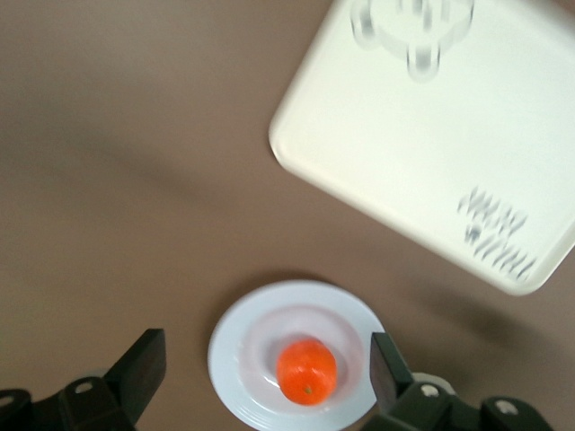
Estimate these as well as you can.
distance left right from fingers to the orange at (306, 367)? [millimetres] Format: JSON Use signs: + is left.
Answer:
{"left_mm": -29}
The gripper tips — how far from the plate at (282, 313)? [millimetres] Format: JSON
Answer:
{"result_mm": 268}
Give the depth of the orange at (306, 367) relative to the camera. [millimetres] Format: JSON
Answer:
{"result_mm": 407}
